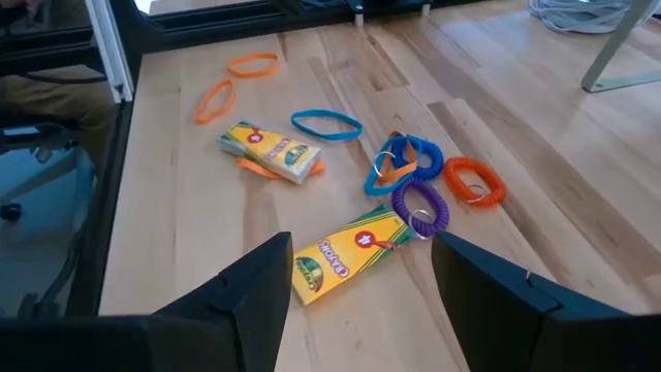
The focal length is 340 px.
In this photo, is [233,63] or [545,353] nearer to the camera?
[545,353]

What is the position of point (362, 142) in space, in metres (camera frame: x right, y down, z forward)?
(0.024, -0.043, 0.334)

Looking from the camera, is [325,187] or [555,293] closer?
[555,293]

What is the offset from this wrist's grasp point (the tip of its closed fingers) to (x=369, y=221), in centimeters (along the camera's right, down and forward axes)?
(1.4, 1.0, 15.0)

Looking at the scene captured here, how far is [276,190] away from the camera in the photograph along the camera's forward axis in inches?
11.68

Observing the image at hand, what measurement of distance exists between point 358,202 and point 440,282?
0.189 metres

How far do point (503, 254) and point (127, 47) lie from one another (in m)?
0.506

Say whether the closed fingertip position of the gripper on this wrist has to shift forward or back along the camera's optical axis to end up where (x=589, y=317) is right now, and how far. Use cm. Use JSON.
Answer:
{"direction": "back", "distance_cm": 5.5}

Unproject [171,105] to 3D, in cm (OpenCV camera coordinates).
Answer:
(-19.1, -9.1, 38.0)

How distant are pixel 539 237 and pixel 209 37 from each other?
1.537 ft

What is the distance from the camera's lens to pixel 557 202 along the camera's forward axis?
0.281 meters

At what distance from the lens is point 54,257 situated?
3.835ft

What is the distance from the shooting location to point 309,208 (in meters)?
0.283

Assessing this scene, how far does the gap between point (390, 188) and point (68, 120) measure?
3.329 ft

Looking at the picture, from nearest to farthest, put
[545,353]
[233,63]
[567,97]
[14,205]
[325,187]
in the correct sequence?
1. [545,353]
2. [325,187]
3. [567,97]
4. [233,63]
5. [14,205]

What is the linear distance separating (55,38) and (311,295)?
506 millimetres

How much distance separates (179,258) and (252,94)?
212 mm

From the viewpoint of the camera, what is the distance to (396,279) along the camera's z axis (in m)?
0.241

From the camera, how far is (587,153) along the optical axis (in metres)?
0.316

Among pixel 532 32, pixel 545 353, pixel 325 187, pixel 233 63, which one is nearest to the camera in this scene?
pixel 545 353

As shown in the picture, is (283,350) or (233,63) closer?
(283,350)

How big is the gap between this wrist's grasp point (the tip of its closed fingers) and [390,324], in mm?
136

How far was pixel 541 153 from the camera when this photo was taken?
1.042ft

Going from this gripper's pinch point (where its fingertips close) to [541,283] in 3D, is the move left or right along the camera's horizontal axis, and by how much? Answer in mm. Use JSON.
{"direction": "right", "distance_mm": 32}

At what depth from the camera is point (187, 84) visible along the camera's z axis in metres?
0.407

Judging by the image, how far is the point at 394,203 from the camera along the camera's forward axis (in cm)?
27.9

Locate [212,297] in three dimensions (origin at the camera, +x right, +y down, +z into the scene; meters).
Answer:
(-0.024, 0.021, 0.063)
